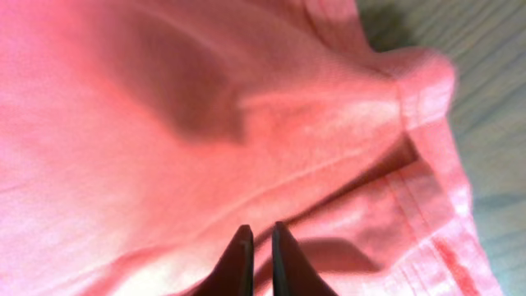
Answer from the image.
What's the straight-line gap from fingertip to the fabric seen at (207, 116)? No need to be exact.

The distance separating the fabric seen at (207, 116) from the fingertips is 6 cm.

